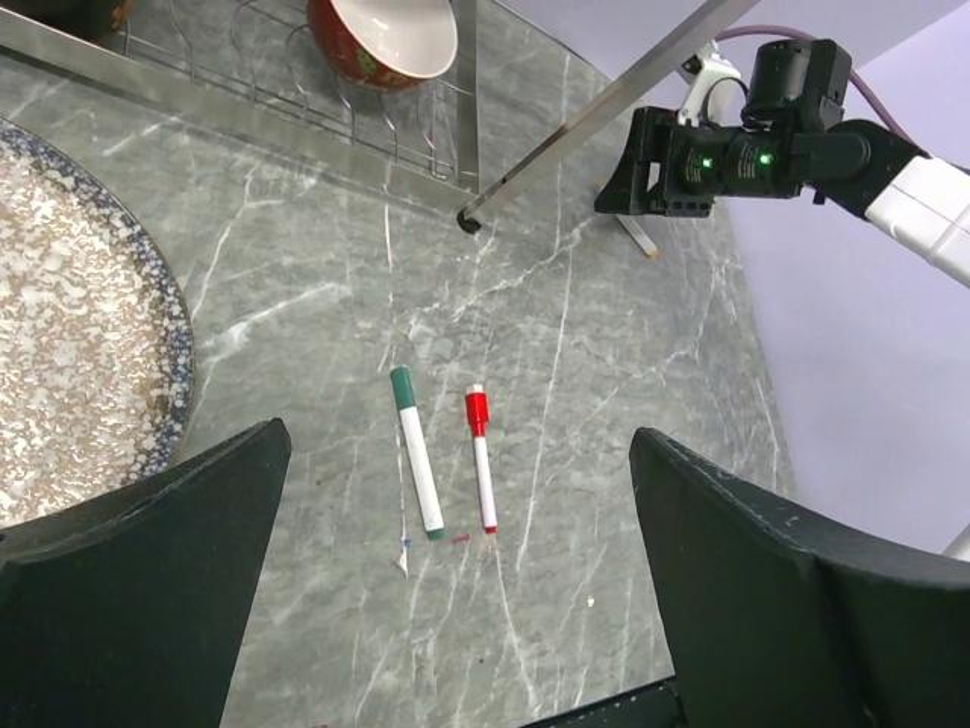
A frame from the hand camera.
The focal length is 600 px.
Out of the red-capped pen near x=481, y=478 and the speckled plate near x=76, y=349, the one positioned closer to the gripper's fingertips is the speckled plate.
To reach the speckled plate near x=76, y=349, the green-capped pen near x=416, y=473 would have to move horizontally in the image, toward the left.
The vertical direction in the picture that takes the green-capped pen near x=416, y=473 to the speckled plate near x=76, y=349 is up.
